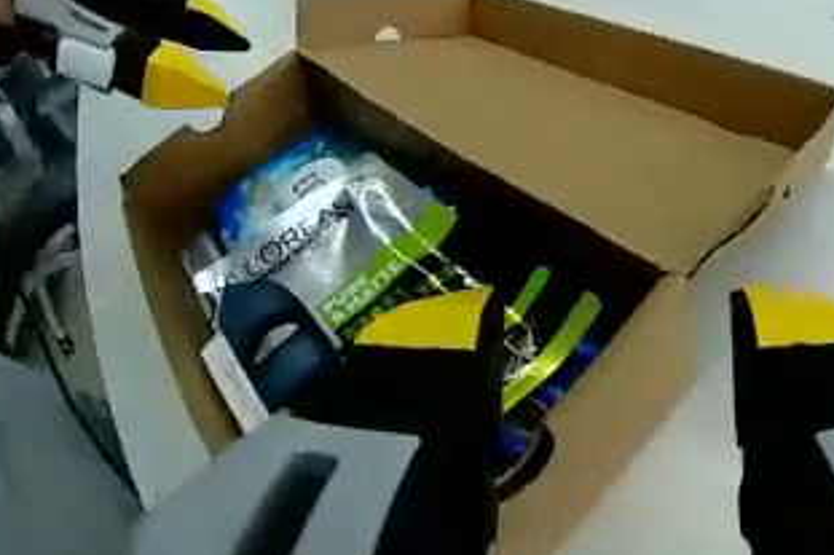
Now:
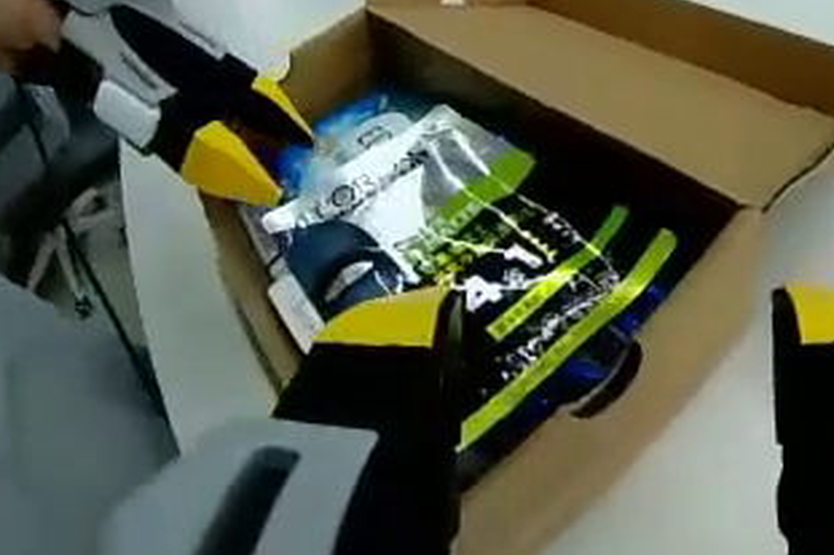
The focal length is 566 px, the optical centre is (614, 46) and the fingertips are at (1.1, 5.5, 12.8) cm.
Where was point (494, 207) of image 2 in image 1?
[418, 265]
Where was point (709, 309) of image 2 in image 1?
[639, 371]
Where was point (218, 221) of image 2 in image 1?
[154, 279]
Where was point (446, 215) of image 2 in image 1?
[368, 274]
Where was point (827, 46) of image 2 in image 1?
[776, 72]
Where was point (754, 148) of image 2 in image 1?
[689, 196]
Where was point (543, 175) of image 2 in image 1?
[463, 232]
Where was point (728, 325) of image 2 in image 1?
[664, 386]
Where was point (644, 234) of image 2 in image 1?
[567, 298]
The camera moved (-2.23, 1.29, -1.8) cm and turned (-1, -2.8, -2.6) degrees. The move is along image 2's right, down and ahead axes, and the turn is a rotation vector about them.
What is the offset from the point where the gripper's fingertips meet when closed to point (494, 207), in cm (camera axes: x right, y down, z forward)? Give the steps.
Same point in image 1: (418, 265)
Lens distortion: too large to triangulate
Depth by eye ≈ 22.6 cm
Right of the camera ≈ -5.0 cm
Down from the camera ≈ 6.7 cm
Offset = (right, down, depth) - fingertips = (-5.0, 6.7, 22.6) - (1.1, 5.5, 12.8) = (-6.1, 1.2, 9.8) cm
Between the fingers? no
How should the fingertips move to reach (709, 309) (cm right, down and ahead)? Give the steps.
Same point in image 1: (639, 371)
Lens distortion: too large to triangulate
Depth by eye ≈ 17.2 cm
Right of the camera ≈ 3.1 cm
Down from the camera ≈ 8.8 cm
Offset = (right, down, depth) - fingertips = (3.1, 8.8, 17.2) - (1.1, 5.5, 12.8) = (2.0, 3.3, 4.4) cm
Between the fingers? no
